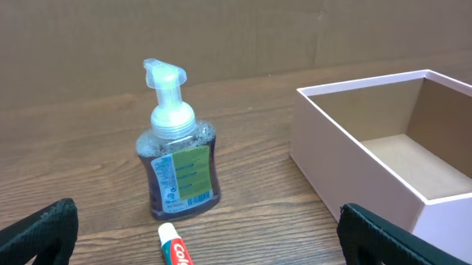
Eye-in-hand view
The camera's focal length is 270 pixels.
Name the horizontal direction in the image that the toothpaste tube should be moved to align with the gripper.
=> right
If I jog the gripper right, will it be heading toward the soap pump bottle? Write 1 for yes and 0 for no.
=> 0
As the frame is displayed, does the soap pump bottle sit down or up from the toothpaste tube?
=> up
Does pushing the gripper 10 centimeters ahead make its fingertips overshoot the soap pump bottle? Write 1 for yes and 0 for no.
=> 0
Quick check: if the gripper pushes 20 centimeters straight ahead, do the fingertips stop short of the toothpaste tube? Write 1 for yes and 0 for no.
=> 0
